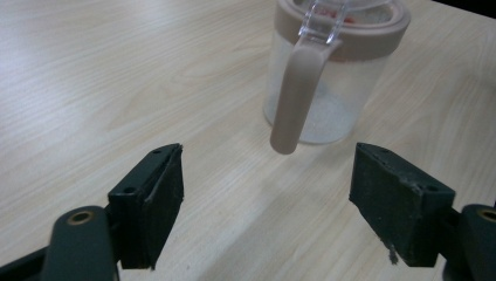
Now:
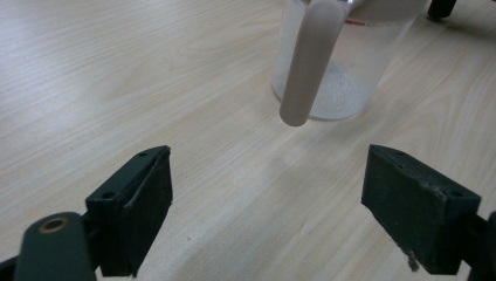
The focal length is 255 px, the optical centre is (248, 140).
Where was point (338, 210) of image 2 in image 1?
[328, 233]
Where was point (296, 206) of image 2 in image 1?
[288, 231]
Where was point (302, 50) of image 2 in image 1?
[288, 90]
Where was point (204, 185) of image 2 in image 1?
[201, 213]
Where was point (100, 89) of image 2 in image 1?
[99, 120]
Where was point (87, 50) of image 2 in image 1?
[85, 81]
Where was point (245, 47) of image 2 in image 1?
[237, 72]
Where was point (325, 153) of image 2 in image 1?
[315, 177]
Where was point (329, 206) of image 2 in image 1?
[319, 230]
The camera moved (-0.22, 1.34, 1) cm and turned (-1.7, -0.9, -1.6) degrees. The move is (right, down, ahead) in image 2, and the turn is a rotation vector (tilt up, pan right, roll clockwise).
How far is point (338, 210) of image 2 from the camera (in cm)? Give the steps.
In image 1: (328, 233)
Lens distortion: small
Corrected for the turn = (328, 233) rotated by (1.7, 0.9, 1.6) degrees = (329, 227)
Shift in y = 227 - 210 = 17 px
Pixels from centre = 227 - 140 = 87 px
Depth = (focal length * move down - pixels from centre * move ahead) / shift = (255 * 1.34 - 87 * 1) / 17 = (341.7 - 87) / 17 = 254.7 / 17 = 15.0 cm
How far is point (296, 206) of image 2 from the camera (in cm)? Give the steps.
In image 1: (288, 231)
Lens distortion: small
Corrected for the turn = (288, 231) rotated by (1.7, 0.9, 1.6) degrees = (289, 224)
Shift in y = 224 - 206 = 18 px
Pixels from centre = 224 - 140 = 84 px
Depth = (focal length * move down - pixels from centre * move ahead) / shift = (255 * 1.34 - 84 * 1) / 18 = (341.7 - 84) / 18 = 257.7 / 18 = 14.3 cm
